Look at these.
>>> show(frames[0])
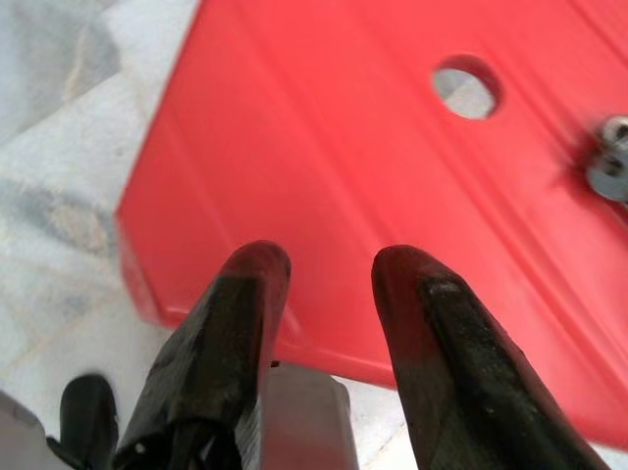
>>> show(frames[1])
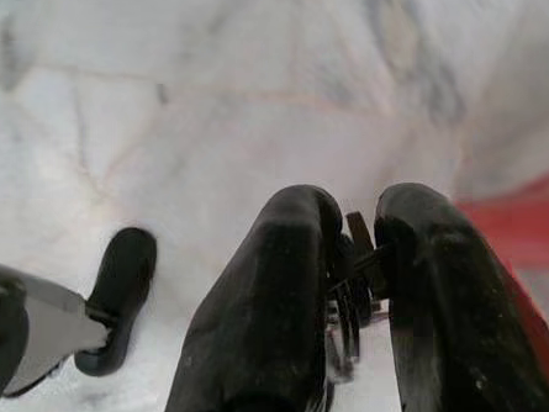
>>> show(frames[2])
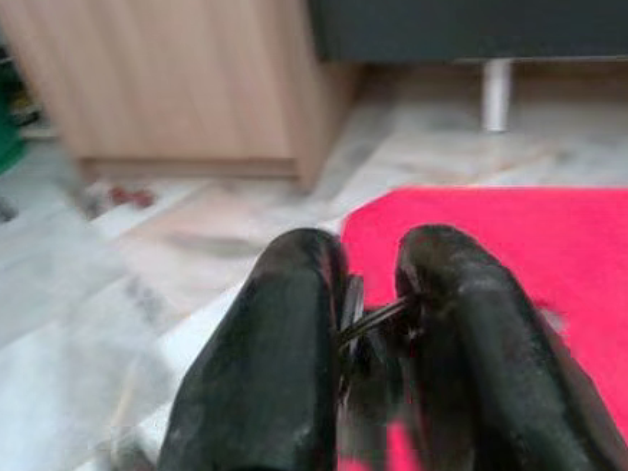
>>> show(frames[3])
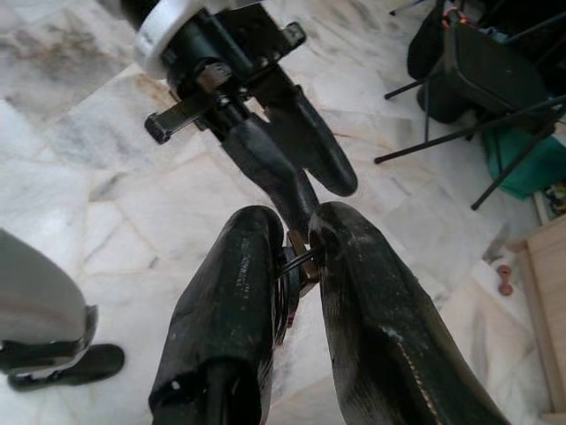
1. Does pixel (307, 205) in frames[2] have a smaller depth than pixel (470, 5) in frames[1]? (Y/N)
N
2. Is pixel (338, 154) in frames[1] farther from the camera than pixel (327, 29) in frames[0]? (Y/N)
Y
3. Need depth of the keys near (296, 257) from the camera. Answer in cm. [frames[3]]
8.9
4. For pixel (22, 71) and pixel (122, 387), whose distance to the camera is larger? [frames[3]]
pixel (22, 71)
